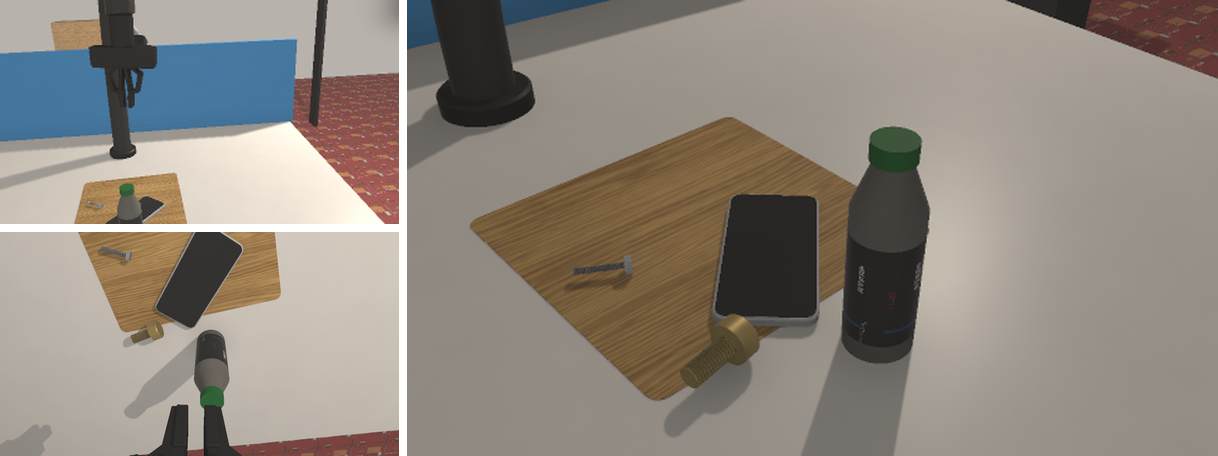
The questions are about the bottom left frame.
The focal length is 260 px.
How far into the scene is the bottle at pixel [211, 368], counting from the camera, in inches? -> Roughly 13.6 inches.
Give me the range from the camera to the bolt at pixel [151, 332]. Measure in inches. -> Roughly 16.4 inches.
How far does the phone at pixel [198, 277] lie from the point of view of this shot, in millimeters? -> Roughly 393 millimeters.
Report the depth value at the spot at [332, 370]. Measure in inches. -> Roughly 18.8 inches.
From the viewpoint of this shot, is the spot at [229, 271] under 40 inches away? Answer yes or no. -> Yes.
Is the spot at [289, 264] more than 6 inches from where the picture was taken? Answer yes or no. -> Yes.
